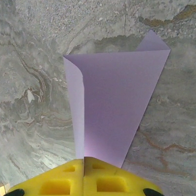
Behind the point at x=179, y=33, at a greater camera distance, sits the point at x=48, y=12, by 83 mm.
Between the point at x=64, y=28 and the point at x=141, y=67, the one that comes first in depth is the point at x=141, y=67.
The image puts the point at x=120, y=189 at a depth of 73 mm.
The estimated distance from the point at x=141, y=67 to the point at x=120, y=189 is 72 mm.
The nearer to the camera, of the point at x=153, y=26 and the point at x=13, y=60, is the point at x=153, y=26.
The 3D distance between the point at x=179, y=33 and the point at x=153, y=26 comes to 15 mm.
